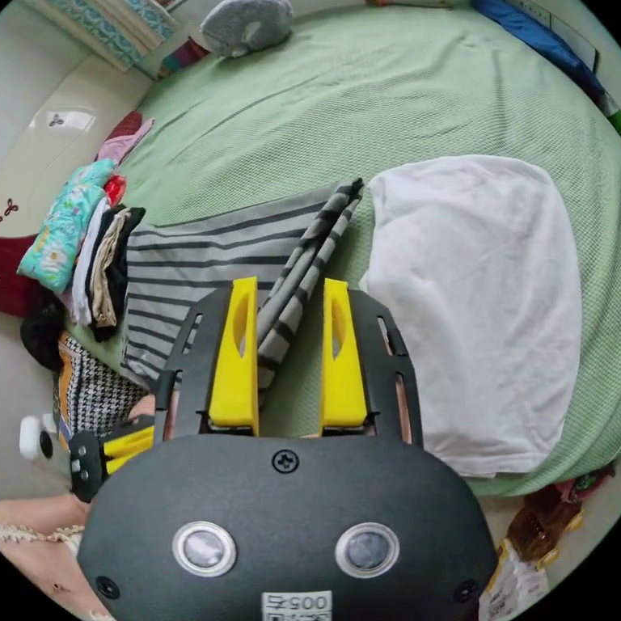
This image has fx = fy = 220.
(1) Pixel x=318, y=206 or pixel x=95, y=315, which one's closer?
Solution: pixel x=318, y=206
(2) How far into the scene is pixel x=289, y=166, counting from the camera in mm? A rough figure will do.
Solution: 324 millimeters
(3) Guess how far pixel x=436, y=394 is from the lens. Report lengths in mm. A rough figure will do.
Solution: 182 millimeters
